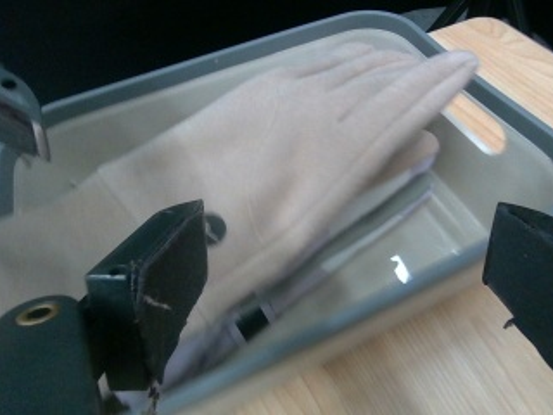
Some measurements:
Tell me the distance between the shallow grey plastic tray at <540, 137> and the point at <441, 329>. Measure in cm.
Close to 11.9cm.

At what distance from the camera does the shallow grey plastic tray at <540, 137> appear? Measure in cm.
Maybe 18.0cm.

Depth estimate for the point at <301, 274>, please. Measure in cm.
23.1cm from the camera.

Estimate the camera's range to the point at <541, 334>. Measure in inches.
The camera is 2.8in from the point at <541, 334>.

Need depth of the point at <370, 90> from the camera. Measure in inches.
6.8in or so.

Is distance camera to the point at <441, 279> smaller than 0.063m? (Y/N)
N

